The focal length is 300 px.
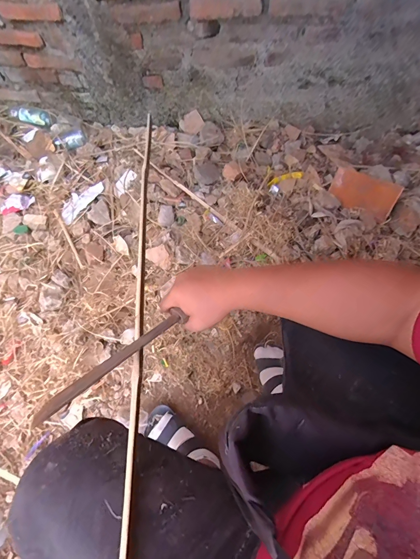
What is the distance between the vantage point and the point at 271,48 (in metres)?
1.012

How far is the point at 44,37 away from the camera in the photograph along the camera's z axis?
3.284 feet

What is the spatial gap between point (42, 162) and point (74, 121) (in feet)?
0.828

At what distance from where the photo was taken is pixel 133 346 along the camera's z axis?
0.415m

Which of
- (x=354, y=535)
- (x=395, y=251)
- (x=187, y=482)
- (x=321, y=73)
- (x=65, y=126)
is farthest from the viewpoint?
(x=65, y=126)

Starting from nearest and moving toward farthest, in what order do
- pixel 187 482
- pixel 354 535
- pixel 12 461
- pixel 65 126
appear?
1. pixel 354 535
2. pixel 187 482
3. pixel 12 461
4. pixel 65 126

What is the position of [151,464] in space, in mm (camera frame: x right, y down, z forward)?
(-75, 240, 388)

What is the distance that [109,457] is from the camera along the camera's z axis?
373mm

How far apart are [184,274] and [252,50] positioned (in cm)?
96.0

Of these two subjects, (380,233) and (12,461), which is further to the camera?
(380,233)

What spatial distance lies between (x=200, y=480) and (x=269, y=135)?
3.749 feet

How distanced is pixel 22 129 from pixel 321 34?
1151 millimetres

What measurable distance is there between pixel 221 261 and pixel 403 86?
39.64 inches

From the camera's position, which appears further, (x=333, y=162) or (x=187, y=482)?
(x=333, y=162)

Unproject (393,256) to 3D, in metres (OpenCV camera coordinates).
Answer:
(0.541, -0.068, 0.885)

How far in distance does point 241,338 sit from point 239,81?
0.920 metres

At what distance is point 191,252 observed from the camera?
0.903m

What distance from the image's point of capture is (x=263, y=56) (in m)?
1.029

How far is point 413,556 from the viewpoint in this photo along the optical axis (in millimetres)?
222

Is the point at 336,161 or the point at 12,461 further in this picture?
the point at 336,161

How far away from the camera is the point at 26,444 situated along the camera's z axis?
2.399 ft

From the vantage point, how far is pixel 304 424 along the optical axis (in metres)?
0.346

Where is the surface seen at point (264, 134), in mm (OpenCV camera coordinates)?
(204, -550, 1133)
